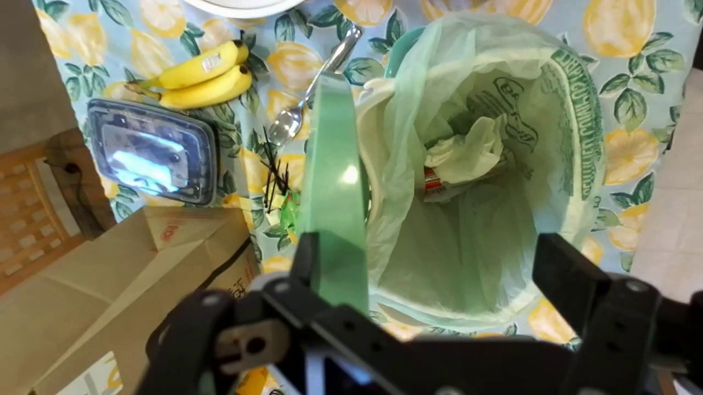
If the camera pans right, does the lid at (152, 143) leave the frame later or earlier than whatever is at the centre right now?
earlier
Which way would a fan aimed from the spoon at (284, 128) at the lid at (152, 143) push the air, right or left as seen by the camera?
left
